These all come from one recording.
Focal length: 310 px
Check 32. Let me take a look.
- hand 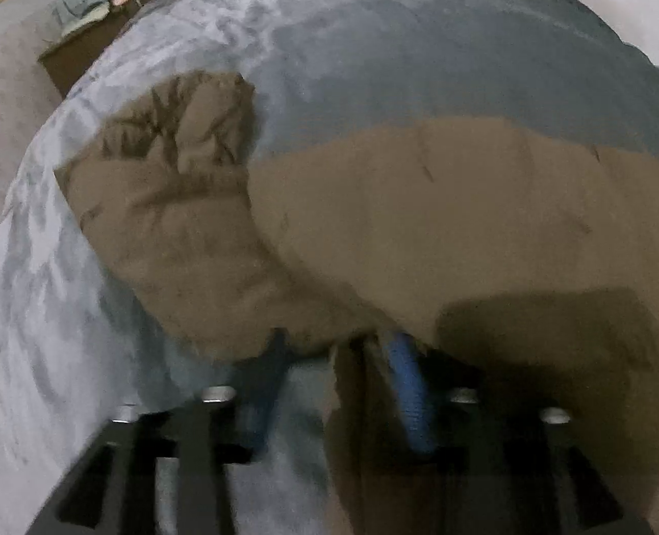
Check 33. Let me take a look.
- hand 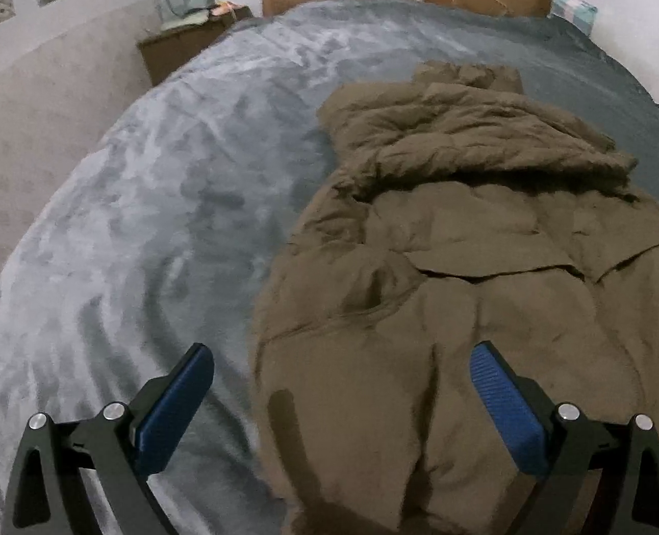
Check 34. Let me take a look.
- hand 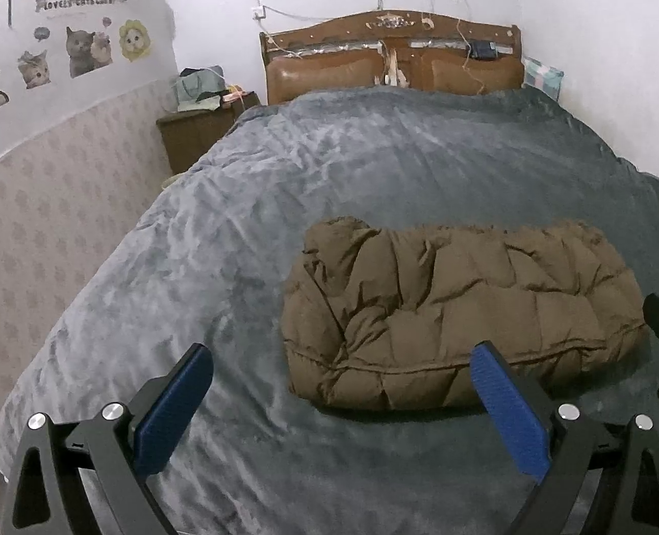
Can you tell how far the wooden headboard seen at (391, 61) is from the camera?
~1733mm
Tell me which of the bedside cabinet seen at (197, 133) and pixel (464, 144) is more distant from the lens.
the bedside cabinet seen at (197, 133)
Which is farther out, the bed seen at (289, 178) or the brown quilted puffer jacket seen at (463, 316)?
the bed
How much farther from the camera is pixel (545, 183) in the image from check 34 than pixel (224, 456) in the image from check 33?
645mm
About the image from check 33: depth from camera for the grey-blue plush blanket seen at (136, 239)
~340mm
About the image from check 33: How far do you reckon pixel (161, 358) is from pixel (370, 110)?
~369mm
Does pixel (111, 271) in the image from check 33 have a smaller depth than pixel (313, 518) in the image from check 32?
no
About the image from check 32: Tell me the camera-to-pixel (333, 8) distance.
~521mm
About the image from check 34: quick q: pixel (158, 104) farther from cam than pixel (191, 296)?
yes
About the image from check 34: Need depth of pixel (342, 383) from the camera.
~347mm
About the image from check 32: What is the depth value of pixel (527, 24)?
~486mm
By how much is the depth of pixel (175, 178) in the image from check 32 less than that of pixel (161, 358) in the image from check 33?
65mm
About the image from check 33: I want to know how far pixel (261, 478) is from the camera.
~187mm
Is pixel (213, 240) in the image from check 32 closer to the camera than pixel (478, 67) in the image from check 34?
yes
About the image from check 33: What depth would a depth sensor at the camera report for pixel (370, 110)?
~363mm
